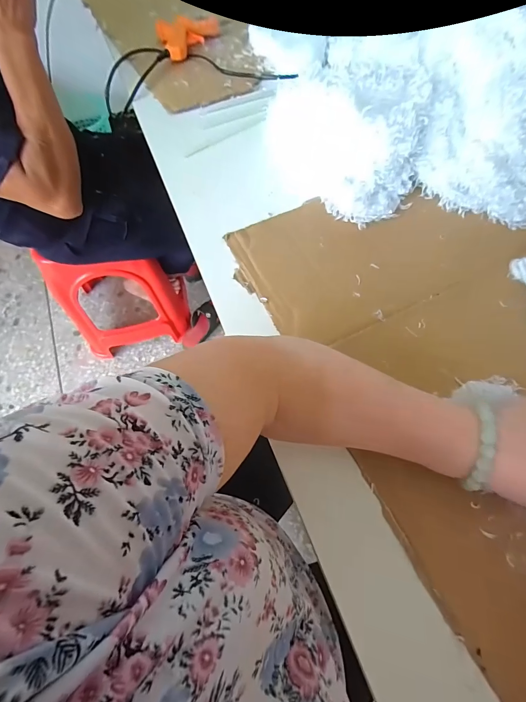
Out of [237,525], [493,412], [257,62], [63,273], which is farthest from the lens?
[63,273]

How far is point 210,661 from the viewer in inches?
4.94

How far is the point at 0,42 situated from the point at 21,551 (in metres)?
0.66

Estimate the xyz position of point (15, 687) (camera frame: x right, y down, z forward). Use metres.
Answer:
(-0.060, 0.082, 0.080)

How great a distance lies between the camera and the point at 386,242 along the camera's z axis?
1.332 feet

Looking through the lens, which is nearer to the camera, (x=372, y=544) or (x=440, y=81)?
(x=372, y=544)

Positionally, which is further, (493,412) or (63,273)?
(63,273)

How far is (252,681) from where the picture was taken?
16.1cm

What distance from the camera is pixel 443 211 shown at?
0.43 metres

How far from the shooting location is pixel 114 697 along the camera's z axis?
0.10 metres

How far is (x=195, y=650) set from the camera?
0.13 meters

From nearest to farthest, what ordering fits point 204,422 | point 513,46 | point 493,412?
1. point 204,422
2. point 493,412
3. point 513,46

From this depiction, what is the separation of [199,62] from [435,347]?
2.113 ft

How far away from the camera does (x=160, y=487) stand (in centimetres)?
13.6

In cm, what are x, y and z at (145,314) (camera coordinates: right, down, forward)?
(-49.6, -15.3, 138.7)

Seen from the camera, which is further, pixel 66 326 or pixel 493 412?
pixel 66 326

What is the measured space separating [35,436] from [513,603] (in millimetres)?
342

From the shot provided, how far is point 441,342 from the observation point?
0.35 meters

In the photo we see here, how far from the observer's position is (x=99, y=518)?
0.11 m

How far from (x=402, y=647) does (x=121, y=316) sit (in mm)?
1347

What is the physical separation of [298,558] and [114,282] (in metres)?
1.34

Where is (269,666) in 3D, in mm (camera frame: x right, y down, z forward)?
(4, 172, 179)

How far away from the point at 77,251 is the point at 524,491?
2.913 feet
